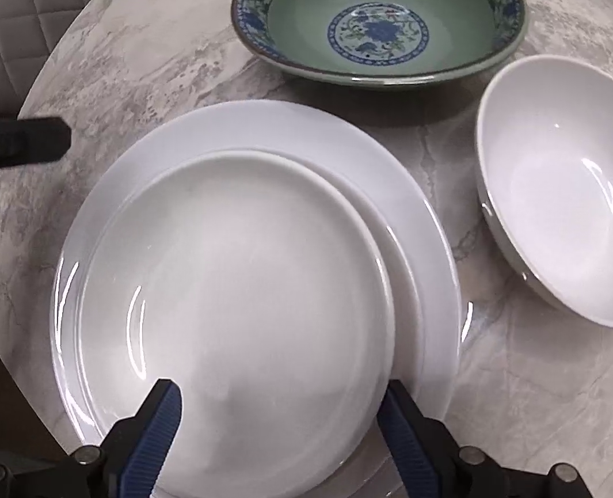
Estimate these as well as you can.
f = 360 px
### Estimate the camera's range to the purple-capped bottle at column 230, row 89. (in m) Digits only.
not in the image

